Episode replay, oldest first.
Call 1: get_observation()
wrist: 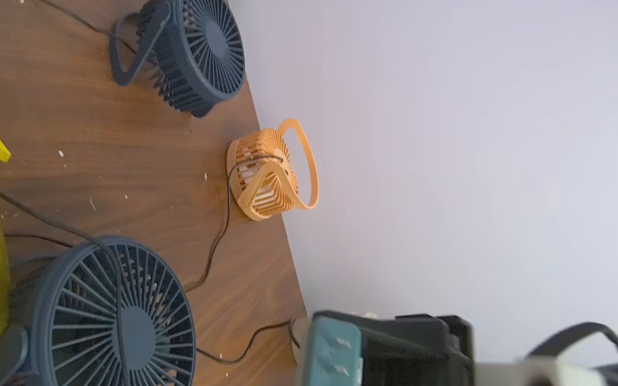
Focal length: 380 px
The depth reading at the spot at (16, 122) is 274 mm.
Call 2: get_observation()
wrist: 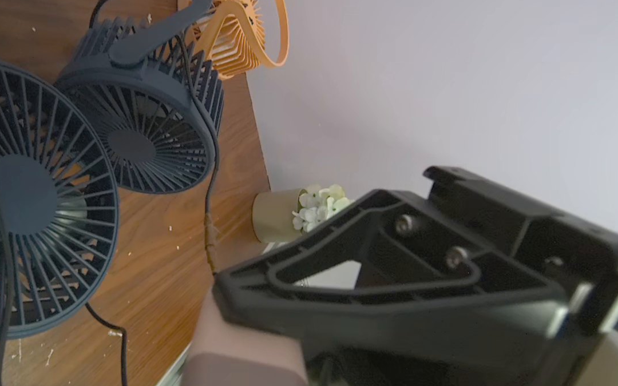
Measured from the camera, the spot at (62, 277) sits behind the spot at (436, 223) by 50 mm.
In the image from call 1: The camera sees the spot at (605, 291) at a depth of 628 mm.
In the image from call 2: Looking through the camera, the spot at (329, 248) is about 133 mm away.
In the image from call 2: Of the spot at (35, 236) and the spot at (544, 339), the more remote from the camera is the spot at (35, 236).
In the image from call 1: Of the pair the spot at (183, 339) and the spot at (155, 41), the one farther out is the spot at (155, 41).
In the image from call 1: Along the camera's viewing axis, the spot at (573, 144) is 628 mm out.
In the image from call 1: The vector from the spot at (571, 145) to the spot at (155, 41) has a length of 581 mm.
